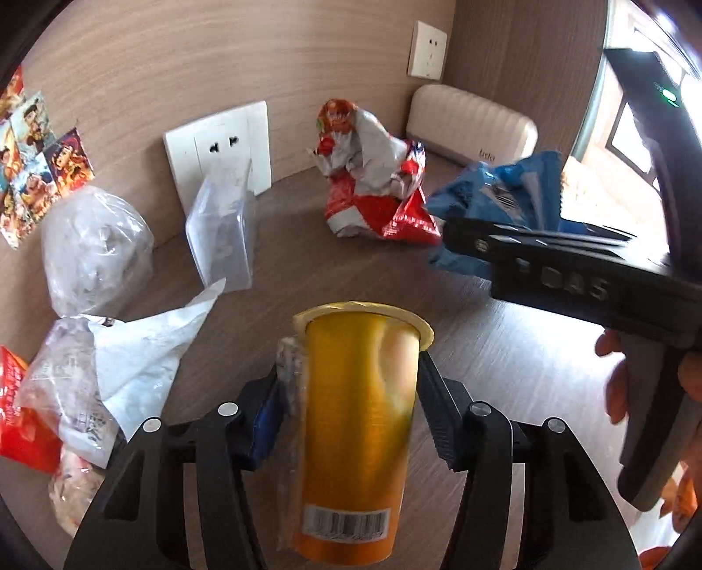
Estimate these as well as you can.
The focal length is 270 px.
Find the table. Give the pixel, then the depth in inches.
[504, 350], 5.7 inches
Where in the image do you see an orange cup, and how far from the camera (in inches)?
[358, 434], 2.9 inches
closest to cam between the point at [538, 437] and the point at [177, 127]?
The point at [538, 437].
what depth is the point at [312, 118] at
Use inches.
Around 8.6 inches.
